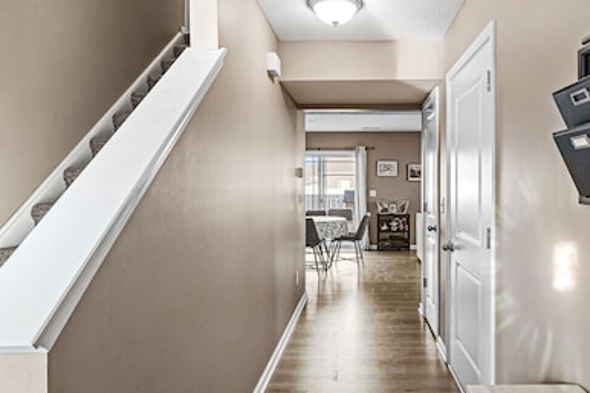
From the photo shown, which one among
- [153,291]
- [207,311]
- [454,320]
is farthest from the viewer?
[454,320]

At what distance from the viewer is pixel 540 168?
1500mm

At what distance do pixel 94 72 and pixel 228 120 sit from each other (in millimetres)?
1208

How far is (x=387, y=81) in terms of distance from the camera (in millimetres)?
3559

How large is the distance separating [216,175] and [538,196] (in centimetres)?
139

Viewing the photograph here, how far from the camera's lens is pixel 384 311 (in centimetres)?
449

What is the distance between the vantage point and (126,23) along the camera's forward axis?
10.6 feet

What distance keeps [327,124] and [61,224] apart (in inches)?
302

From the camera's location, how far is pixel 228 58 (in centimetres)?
226

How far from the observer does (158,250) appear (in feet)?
4.88

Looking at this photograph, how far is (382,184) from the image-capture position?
9540 millimetres

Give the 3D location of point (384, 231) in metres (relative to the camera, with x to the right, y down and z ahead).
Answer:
(1.99, 0.76, 9.20)

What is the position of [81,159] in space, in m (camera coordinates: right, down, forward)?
(-1.25, -0.22, 2.78)

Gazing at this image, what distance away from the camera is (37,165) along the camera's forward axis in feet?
8.34

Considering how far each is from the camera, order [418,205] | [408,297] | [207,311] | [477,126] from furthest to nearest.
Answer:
[418,205]
[408,297]
[477,126]
[207,311]

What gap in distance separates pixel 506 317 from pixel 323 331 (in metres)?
2.33

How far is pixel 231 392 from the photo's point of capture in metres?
2.27

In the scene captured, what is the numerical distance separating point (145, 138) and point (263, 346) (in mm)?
1930

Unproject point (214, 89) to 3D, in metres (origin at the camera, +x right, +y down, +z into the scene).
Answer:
(-0.36, -0.50, 2.06)

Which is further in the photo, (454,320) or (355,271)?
(355,271)

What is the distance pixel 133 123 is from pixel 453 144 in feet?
7.08

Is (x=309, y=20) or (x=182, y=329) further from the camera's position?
(x=309, y=20)

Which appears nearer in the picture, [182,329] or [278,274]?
[182,329]
